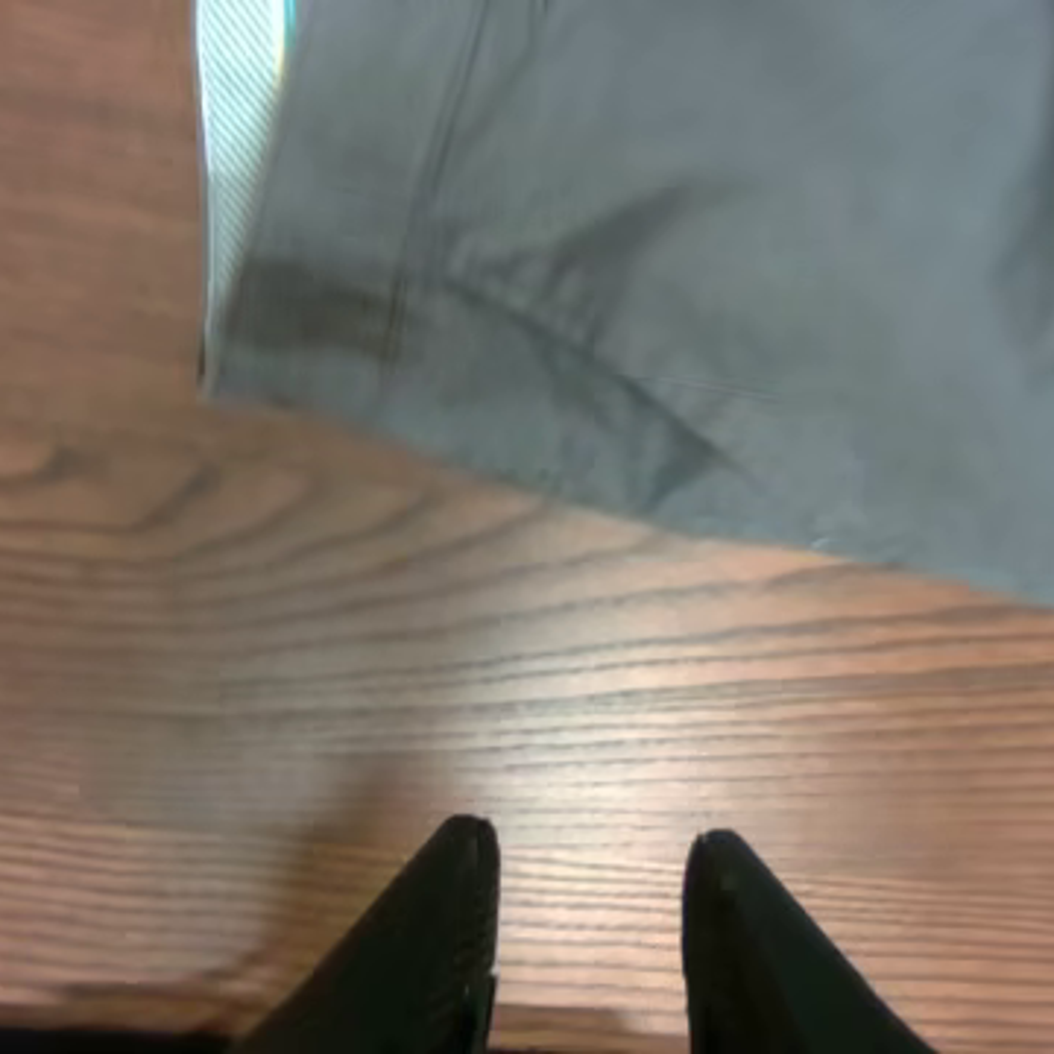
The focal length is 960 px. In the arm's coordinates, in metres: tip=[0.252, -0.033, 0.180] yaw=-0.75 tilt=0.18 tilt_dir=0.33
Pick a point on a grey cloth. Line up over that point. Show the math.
Grey cloth: at (1008, 294)
Going straight down, the gripper lands at: (541, 460)
Offset right in the image ≈ 0.129 m
Offset up in the image ≈ 0.048 m
Image right, in the arm's axes = (cos(yaw), sin(yaw)) = (cos(-0.75), sin(-0.75)) = (0.732, -0.682)
Image up, in the arm's axes = (-sin(yaw), cos(yaw)) = (0.682, 0.732)
Move = offset right * image right + offset up * image up = 0.129 * (0.732, -0.682) + 0.048 * (0.682, 0.732) = (0.127, -0.053) m
Goal = tip + move = (0.252, -0.033) + (0.127, -0.053) = (0.379, -0.086) m
Distance to move = sqrt(0.127^2 + (-0.053)^2) = 0.138 m
Lined up to begin with (within 0.02 m)? 0.138 >= 0.02, so no
